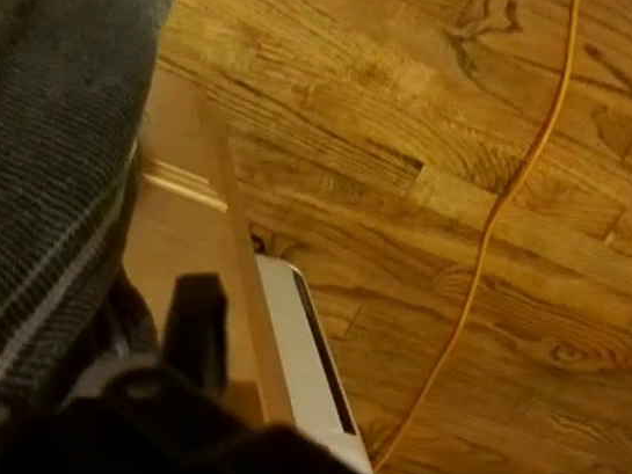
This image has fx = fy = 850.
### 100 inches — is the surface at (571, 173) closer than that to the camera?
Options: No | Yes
Yes

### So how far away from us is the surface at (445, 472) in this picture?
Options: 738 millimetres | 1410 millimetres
1410 millimetres

